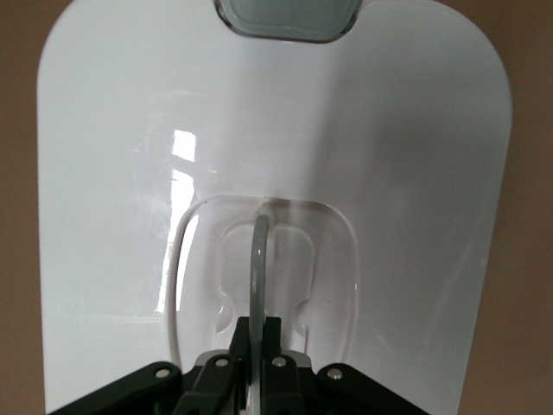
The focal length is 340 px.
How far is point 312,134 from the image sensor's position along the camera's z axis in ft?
0.590

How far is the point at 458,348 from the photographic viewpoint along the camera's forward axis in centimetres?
21.8

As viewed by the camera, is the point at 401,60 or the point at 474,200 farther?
the point at 474,200

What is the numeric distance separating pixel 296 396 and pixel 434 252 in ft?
0.467

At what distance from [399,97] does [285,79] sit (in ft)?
0.205

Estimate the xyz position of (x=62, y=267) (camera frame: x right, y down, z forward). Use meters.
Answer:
(-0.119, 0.031, 0.182)

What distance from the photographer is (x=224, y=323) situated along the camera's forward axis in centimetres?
19.4

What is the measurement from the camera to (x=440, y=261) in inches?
7.98

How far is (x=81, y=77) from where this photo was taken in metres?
0.166

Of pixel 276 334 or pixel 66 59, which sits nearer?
pixel 276 334

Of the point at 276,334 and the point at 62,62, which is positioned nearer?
the point at 276,334

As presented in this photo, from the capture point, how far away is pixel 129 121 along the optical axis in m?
0.175

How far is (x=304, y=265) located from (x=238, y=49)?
121mm

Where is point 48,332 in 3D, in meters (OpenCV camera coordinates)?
(-0.131, 0.069, 0.188)

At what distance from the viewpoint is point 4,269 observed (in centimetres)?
18.9

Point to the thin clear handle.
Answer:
[257, 258]

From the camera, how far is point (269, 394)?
0.306 ft

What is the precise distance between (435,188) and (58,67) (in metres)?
0.210
